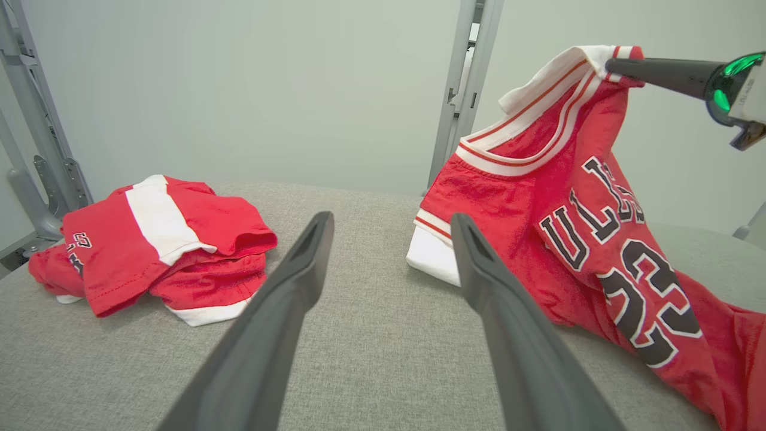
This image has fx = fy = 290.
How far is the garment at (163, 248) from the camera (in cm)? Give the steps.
Physical span ≈ 17.3 cm
Opposite edges: (64, 239), (265, 259)
Span in the image = √((265 - 64)² + (259 - 239)²) = 202 px
Distance from the camera = focal length · physical span / span in the image = 290 · 17.3 / 202 = 24.8 cm
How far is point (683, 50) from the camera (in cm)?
60.8
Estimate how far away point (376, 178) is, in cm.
78.4
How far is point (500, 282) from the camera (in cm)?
7.8
